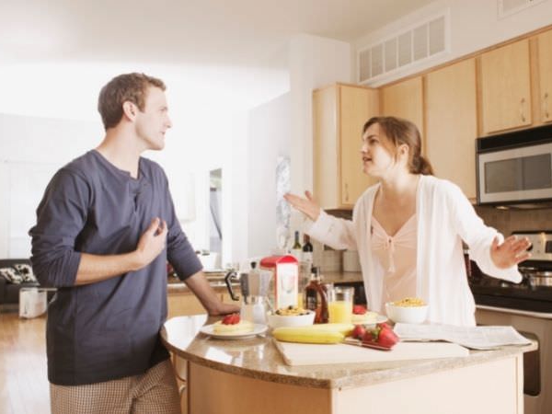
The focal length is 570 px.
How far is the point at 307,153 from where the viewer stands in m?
4.53

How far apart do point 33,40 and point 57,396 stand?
4254 millimetres

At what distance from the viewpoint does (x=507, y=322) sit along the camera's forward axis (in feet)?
9.56

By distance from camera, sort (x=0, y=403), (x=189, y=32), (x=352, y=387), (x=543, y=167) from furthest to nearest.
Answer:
1. (x=189, y=32)
2. (x=0, y=403)
3. (x=543, y=167)
4. (x=352, y=387)

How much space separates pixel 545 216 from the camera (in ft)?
11.5

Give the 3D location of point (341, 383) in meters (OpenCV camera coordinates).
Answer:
(0.13, 0.35, 1.13)

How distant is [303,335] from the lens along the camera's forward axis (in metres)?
1.43

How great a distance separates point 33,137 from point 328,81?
5.97 m

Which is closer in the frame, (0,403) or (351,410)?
(351,410)

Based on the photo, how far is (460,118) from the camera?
3663 millimetres

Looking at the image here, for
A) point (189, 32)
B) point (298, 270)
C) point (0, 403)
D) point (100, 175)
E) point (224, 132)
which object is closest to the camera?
point (100, 175)

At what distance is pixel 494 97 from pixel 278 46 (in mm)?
2175

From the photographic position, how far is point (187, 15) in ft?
14.2

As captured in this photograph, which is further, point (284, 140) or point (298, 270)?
point (284, 140)

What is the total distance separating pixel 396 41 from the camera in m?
4.31

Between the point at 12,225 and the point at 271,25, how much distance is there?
6046 mm

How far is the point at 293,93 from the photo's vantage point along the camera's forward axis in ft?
15.3

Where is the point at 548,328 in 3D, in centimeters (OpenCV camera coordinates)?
(131, 58, 270)

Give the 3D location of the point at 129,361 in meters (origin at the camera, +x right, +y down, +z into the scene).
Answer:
(-0.40, 0.42, 1.56)

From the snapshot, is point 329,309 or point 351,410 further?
point 329,309

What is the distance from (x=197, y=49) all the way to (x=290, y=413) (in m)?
4.37

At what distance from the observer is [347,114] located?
429 centimetres

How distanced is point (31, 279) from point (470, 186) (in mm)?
6790
